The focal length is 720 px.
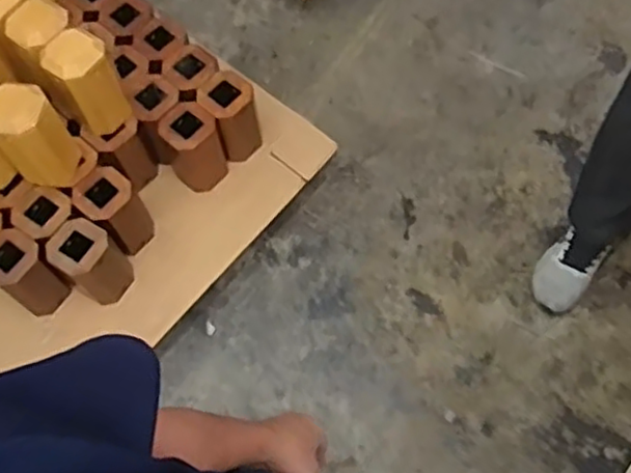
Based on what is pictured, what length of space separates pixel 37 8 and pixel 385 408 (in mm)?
1016

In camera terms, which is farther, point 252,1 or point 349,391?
point 252,1

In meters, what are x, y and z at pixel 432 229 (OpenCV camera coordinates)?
(0.263, -0.015, 1.616)

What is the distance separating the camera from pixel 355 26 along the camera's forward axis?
188.3 centimetres

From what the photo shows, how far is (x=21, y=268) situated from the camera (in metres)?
1.330

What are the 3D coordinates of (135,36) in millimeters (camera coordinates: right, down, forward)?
(-387, -429, 1547)

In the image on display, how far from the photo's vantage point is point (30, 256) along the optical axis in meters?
1.342

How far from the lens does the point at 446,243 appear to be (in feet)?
5.263

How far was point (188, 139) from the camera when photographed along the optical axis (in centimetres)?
142.1

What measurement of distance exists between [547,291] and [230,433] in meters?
1.076

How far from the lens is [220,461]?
557mm

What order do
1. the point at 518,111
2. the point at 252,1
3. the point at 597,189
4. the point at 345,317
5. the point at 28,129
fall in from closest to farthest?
the point at 28,129
the point at 597,189
the point at 345,317
the point at 518,111
the point at 252,1

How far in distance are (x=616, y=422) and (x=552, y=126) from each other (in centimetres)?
70.8

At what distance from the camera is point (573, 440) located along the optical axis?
1.395 m

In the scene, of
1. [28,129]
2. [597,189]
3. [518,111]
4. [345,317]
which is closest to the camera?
[28,129]

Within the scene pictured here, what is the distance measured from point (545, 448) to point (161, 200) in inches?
37.36

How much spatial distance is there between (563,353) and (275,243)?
2.180ft

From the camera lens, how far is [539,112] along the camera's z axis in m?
1.745

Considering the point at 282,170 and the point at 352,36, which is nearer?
the point at 282,170

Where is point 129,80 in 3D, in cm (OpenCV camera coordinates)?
(-38.0, -31.9, 147.2)

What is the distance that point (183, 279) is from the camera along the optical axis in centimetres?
150.0

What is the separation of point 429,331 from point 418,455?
0.262m

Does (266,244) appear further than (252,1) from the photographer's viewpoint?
No
